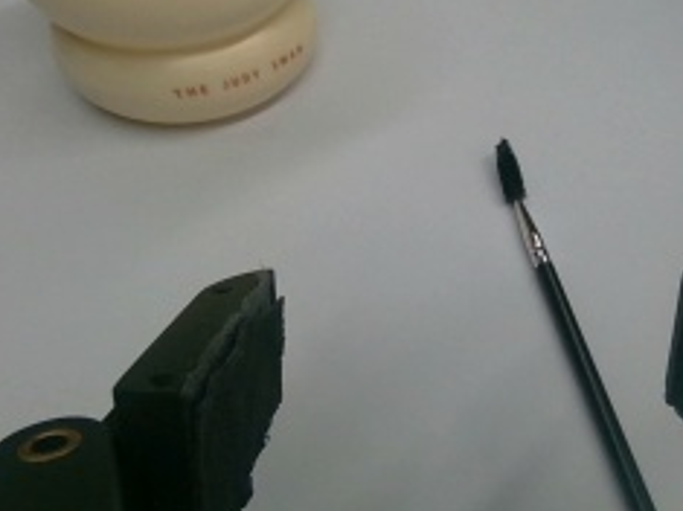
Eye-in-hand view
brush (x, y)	(582,367)
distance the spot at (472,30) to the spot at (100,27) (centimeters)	16.2
